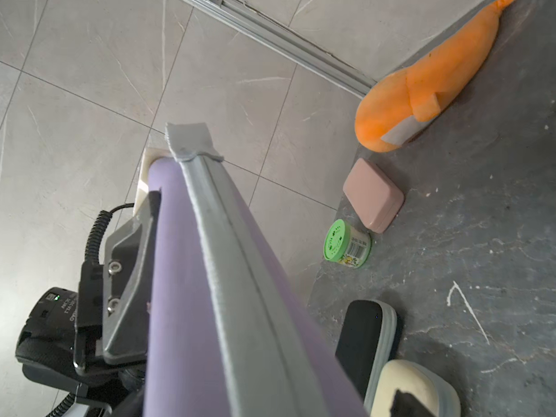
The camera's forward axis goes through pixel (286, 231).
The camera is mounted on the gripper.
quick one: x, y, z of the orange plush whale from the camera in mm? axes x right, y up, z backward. (189, 169, -392)
